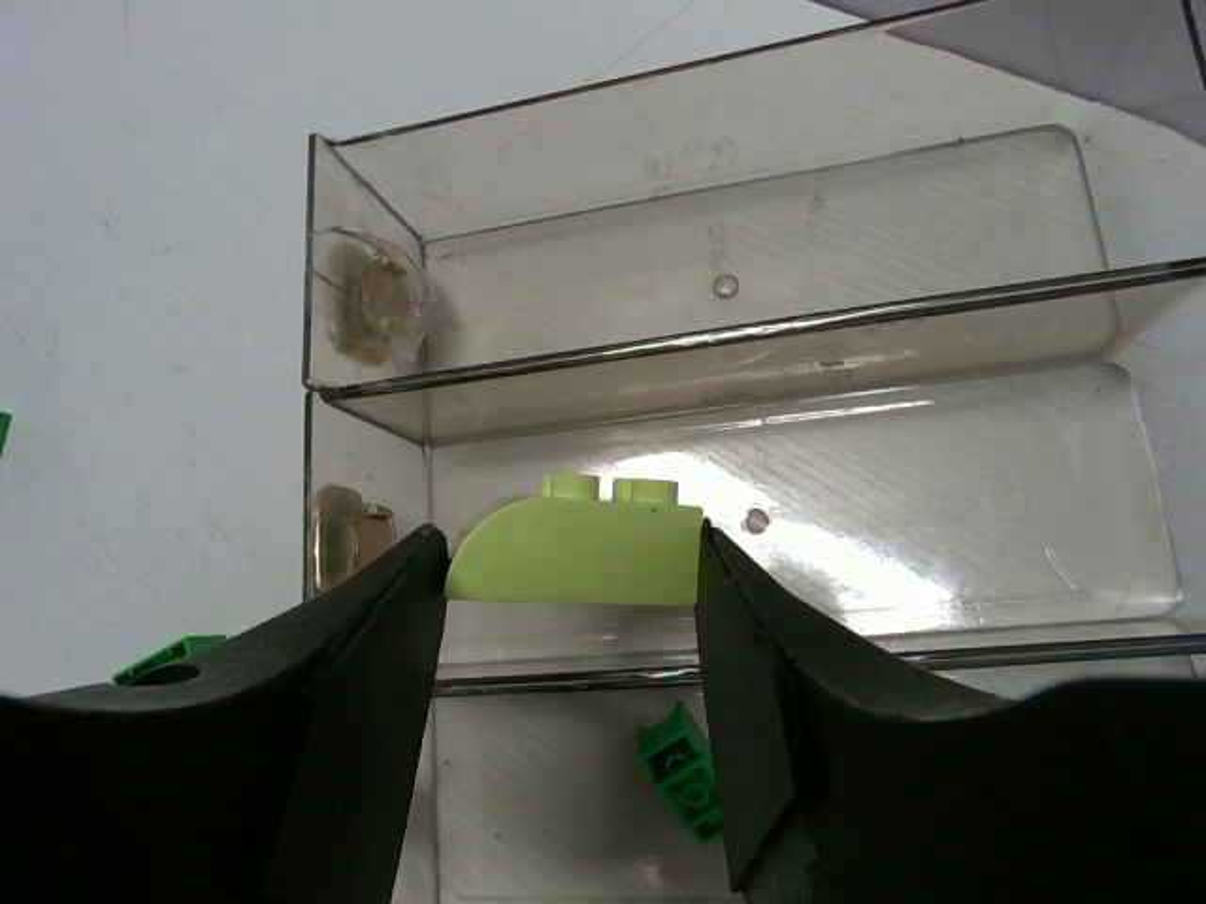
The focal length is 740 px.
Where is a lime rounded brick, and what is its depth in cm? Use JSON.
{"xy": [575, 550], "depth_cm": 13.8}
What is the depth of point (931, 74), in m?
0.240
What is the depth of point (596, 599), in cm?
13.7
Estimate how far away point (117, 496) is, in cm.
28.7
